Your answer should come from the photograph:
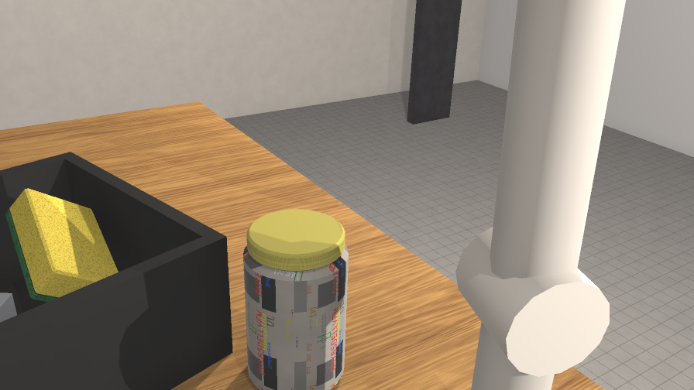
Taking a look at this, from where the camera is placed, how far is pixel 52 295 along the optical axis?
21.18 inches

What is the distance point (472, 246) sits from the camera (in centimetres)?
38.9

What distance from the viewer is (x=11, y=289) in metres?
0.65

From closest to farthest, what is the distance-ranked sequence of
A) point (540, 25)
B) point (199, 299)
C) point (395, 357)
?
point (540, 25)
point (199, 299)
point (395, 357)

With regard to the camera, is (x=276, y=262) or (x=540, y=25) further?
(x=276, y=262)

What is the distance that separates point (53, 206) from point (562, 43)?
0.49m

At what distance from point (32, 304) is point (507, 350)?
487 millimetres

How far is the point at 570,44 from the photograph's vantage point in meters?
0.29

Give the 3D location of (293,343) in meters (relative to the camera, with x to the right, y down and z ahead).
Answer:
(-0.041, 0.115, 0.493)

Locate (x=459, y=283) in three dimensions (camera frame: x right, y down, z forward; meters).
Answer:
(0.070, 0.055, 0.398)

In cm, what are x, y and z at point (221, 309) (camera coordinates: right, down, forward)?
(-10.8, 9.9, 54.7)

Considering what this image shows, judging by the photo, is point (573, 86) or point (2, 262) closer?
point (573, 86)

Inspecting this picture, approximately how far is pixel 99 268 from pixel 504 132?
1.302ft

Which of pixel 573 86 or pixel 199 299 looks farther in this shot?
pixel 199 299

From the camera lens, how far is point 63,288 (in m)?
0.54

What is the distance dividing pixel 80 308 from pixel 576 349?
32.3 cm

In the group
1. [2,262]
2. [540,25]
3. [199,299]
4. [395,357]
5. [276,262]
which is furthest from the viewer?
[2,262]

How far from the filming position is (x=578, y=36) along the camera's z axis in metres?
0.29

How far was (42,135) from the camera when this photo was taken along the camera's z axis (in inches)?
41.35

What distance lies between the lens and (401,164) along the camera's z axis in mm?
2805

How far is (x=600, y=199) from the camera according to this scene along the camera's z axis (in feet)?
8.36

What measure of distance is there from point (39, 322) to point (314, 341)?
0.20 m

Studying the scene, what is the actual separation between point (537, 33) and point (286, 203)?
0.59m
